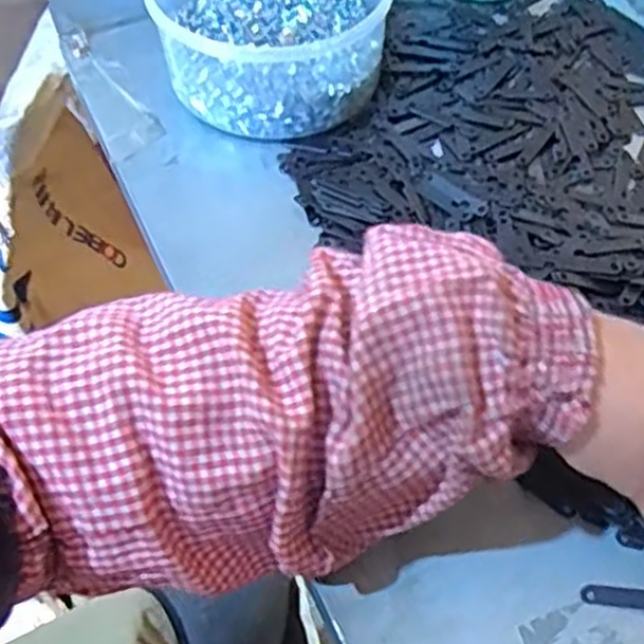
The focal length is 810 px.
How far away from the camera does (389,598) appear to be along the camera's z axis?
13.75 inches

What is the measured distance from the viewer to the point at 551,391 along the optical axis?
11.36 inches

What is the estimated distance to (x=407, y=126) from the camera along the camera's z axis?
54.2 cm

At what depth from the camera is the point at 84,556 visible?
11.90 inches

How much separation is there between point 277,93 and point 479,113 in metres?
0.13

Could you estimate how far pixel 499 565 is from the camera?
0.36m

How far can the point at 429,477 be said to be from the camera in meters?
0.31

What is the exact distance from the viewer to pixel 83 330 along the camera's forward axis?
31.2 centimetres

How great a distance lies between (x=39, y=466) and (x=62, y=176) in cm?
107.9

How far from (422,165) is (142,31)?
0.24m

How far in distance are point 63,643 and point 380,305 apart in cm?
43.0

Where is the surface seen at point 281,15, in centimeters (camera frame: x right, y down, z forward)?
(-2.4, -20.0, 56.7)

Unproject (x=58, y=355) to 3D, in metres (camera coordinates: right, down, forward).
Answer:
(-0.095, 0.014, 0.305)

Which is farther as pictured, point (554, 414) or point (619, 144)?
point (619, 144)

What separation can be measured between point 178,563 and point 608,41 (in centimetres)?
48.6

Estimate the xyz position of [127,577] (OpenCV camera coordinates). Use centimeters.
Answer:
(-7.4, 10.0, 31.0)

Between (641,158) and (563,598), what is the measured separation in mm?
300

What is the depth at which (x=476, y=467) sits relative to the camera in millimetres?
284

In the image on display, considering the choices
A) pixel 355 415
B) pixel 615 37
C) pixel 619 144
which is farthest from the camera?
pixel 615 37

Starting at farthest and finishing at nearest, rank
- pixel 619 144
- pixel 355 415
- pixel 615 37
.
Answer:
1. pixel 615 37
2. pixel 619 144
3. pixel 355 415

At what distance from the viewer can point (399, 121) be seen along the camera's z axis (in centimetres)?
54.6

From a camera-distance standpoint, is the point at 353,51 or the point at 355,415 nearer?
the point at 355,415
